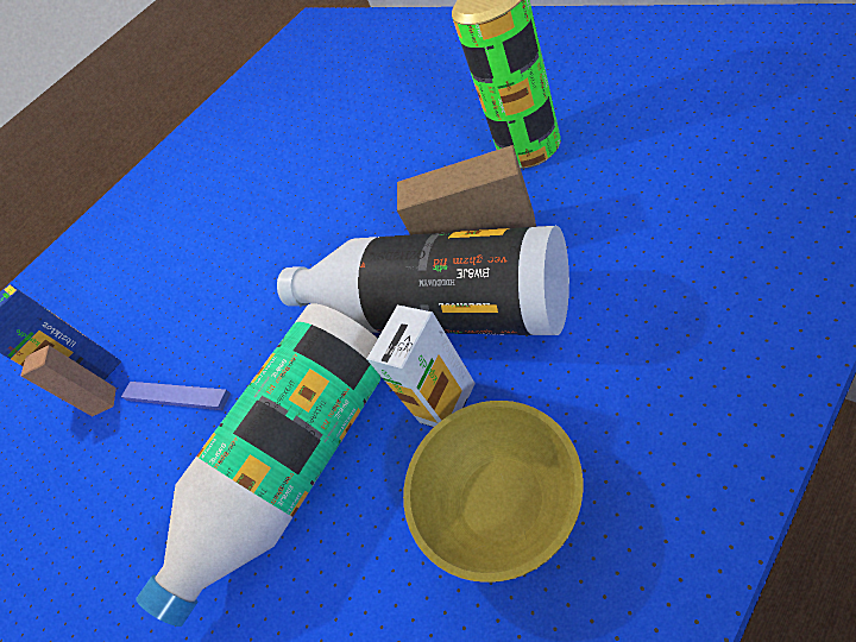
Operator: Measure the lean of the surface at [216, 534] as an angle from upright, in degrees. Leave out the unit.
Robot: 37
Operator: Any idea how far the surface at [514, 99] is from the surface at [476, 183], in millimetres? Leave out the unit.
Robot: 86
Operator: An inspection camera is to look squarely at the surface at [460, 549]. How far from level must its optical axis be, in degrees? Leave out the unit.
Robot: 47
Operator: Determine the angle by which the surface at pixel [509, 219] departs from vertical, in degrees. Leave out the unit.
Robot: 0
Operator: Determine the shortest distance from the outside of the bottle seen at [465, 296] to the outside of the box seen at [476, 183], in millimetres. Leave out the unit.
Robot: 6
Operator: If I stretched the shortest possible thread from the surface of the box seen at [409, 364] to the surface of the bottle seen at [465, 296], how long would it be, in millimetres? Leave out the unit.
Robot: 18
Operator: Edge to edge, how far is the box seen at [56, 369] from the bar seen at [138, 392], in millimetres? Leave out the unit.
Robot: 12
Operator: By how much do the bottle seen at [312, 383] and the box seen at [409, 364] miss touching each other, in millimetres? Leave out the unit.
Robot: 27
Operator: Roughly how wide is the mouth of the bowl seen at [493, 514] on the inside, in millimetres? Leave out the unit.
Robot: 88
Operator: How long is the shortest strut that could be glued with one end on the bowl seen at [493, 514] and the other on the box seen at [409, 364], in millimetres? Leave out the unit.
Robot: 7
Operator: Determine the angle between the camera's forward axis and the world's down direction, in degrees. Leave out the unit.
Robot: 42
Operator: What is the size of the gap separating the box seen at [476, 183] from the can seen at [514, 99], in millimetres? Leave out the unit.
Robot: 49
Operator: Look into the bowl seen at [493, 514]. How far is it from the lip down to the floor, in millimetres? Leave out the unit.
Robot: 25
